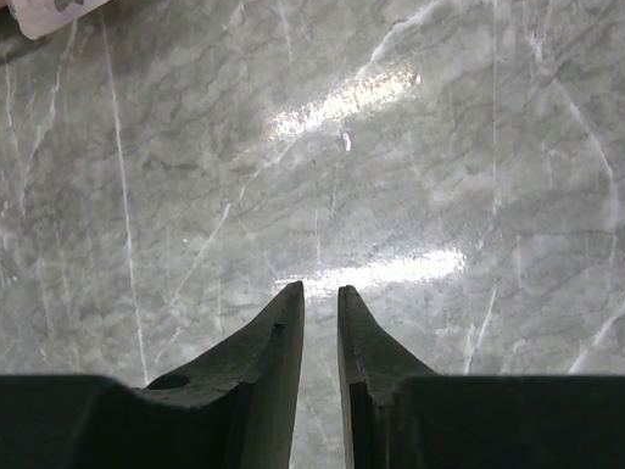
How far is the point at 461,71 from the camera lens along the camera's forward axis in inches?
7.84

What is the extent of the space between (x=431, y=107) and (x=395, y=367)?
154 millimetres

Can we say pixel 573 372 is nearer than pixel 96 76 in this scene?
Yes

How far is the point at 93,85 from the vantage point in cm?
30.0

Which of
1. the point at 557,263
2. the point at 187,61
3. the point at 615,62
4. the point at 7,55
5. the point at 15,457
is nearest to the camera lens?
the point at 15,457

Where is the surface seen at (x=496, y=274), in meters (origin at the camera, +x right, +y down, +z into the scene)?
(0.085, 0.019, 0.218)

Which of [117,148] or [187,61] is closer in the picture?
[187,61]

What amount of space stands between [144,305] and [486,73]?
0.876ft

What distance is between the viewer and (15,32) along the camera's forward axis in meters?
0.318

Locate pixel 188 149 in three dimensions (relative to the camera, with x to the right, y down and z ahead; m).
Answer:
(-0.072, -0.049, 0.280)

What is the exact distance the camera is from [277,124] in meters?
0.248

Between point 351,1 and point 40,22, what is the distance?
0.563 feet

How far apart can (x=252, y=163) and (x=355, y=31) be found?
0.289ft

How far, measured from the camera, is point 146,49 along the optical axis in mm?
273

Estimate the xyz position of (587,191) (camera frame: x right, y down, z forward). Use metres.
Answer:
(0.113, -0.017, 0.190)

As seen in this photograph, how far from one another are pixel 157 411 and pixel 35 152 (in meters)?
0.362

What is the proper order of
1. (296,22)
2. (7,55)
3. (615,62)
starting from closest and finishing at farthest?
(615,62) → (296,22) → (7,55)

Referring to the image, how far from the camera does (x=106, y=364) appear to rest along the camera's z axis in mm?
386

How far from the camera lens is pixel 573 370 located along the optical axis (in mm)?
214

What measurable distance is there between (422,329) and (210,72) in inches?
6.91

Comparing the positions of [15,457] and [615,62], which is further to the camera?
[615,62]

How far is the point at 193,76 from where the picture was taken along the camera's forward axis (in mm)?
264

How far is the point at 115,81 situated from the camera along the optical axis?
291 mm
